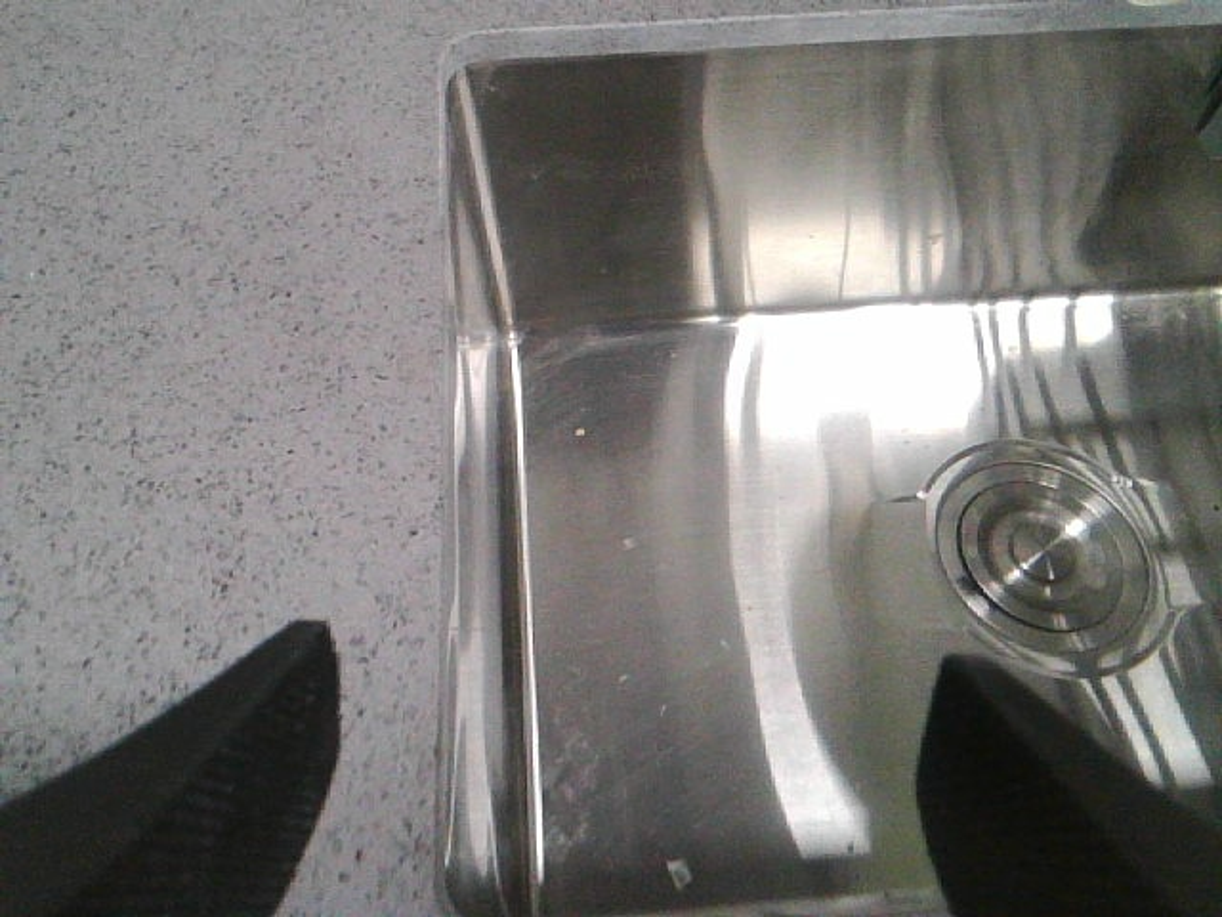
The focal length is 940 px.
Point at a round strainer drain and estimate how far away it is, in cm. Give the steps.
Pixel: (1045, 554)
Edge pixels: (1006, 442), (1082, 670)
Span in the image = sqrt((1082 - 1006)**2 + (670 - 442)**2) = 240 px
True span ~ 12.7 cm
Distance from the camera = focal length * true span / span in the image = 940 * 12.7 / 240 = 49.7 cm
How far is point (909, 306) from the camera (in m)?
0.57
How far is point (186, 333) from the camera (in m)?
0.32
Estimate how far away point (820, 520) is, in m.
0.50
